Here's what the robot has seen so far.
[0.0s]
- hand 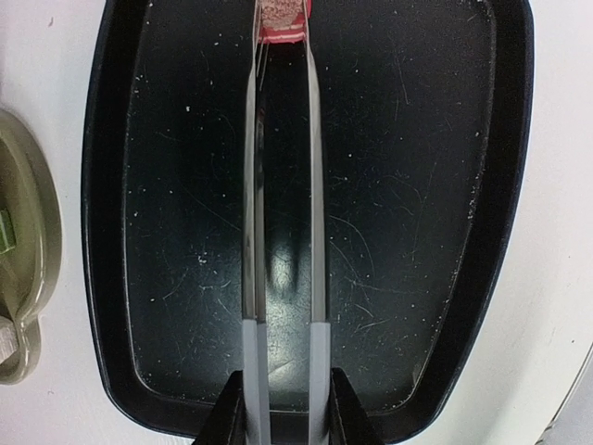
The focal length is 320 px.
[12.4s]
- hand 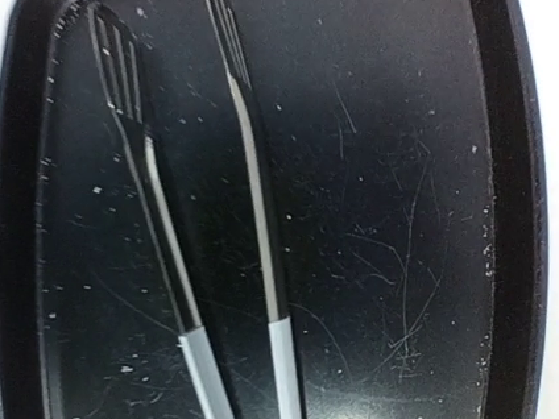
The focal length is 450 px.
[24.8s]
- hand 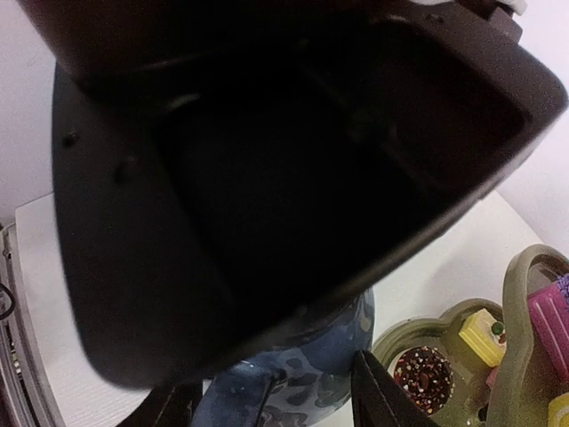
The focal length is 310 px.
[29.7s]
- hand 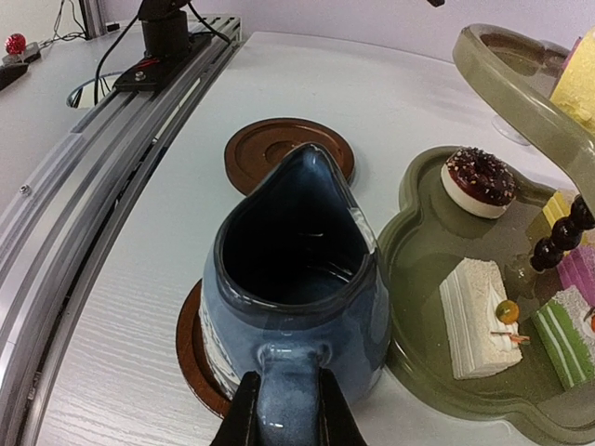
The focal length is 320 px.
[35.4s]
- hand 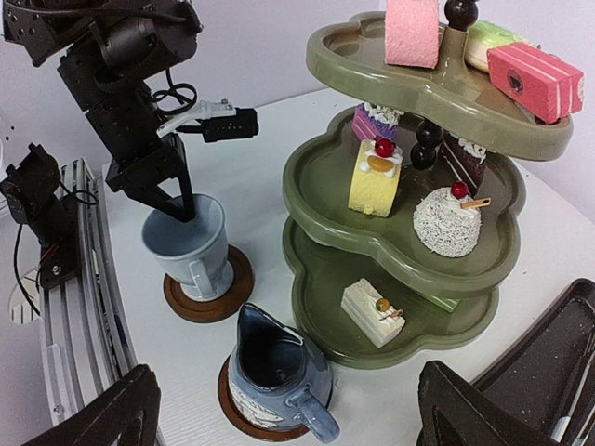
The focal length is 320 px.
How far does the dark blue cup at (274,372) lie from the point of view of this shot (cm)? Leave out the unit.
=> 28.7
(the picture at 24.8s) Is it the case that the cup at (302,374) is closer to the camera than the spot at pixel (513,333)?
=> yes
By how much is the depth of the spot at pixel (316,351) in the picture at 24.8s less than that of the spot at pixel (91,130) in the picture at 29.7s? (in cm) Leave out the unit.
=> 20.0
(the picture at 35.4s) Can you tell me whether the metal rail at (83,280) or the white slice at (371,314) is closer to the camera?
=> white slice
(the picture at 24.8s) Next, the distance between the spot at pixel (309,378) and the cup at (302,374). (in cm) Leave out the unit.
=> 0.3
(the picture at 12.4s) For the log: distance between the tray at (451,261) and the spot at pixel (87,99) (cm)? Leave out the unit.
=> 18.5
